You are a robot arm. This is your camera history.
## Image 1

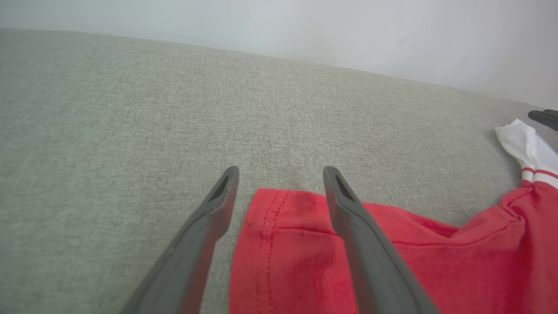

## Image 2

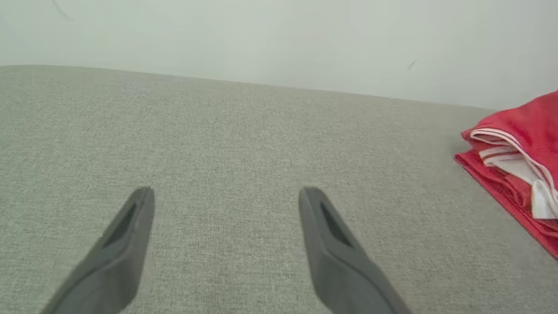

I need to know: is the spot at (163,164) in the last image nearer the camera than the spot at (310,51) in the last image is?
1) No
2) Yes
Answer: 2
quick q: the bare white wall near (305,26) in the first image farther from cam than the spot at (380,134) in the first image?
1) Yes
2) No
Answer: 1
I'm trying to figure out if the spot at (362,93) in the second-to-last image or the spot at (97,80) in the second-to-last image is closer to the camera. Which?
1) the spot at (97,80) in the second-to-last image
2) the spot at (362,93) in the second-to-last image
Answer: 1
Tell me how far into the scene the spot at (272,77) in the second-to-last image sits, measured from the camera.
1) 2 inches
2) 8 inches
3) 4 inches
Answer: 2
